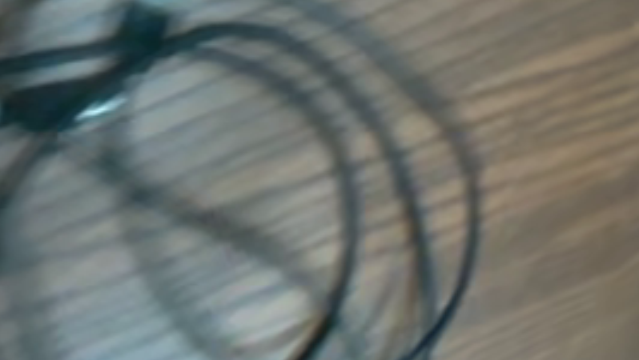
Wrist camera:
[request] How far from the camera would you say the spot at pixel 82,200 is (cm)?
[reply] About 22.5 centimeters from the camera.
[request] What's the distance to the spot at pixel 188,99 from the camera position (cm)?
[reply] That's 23.0 centimeters.
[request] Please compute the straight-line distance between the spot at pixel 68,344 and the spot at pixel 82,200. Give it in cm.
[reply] ~4.2 centimeters
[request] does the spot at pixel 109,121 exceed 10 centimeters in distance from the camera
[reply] Yes.
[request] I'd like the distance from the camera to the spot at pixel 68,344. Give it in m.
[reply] Maybe 0.232 meters.
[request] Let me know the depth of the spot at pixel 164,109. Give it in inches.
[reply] Roughly 9.0 inches from the viewpoint.
